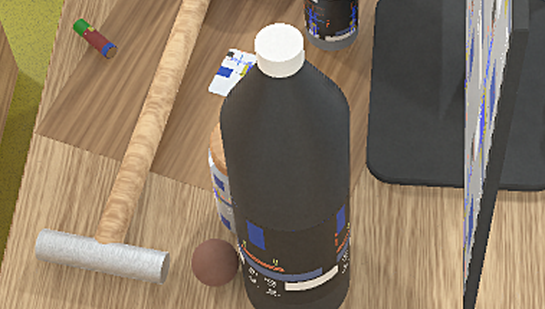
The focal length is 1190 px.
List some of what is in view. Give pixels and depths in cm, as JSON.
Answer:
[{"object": "hammer", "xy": [138, 158], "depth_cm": 103.7}, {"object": "ball", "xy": [214, 262], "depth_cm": 96.2}]

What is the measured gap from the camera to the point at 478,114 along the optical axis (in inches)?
32.56

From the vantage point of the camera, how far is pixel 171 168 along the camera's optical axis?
3.476 feet

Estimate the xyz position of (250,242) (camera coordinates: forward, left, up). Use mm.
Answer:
(875, 16, -65)

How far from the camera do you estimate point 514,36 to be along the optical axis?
2.024 ft

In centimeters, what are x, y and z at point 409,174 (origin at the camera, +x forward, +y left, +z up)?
(103.1, -11.8, -1.7)

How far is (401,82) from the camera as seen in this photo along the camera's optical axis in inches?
42.78

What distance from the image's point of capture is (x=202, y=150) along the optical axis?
1.069 m

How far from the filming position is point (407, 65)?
109.7 centimetres

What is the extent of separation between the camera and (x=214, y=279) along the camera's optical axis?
0.966 meters

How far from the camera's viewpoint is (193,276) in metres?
0.998
